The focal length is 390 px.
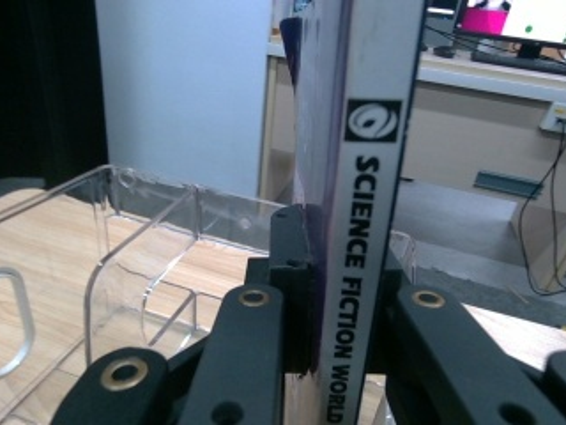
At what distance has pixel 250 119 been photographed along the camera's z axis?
1421 mm

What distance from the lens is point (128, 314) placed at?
231 mm

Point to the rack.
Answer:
(89, 266)

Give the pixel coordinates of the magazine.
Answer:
(367, 177)

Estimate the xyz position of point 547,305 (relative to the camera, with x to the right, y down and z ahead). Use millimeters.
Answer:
(951, 334, 1364)

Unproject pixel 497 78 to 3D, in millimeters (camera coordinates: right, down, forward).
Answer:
(651, -405, 1153)

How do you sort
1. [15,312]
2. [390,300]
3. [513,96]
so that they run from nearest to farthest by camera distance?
1. [390,300]
2. [15,312]
3. [513,96]

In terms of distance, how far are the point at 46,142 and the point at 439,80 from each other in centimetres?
137.7

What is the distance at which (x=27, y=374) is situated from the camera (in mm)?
274

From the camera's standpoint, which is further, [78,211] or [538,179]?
[538,179]

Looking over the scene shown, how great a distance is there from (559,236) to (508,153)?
0.368m

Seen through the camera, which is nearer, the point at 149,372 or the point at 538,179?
the point at 149,372

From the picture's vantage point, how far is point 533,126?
1.191m

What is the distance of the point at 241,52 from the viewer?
1318 millimetres

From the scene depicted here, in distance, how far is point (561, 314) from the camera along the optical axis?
1.328 meters

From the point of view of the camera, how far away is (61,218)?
0.264 m

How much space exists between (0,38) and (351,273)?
1.689 meters

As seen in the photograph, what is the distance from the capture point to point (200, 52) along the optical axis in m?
1.363

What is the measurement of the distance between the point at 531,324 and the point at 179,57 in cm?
136.9
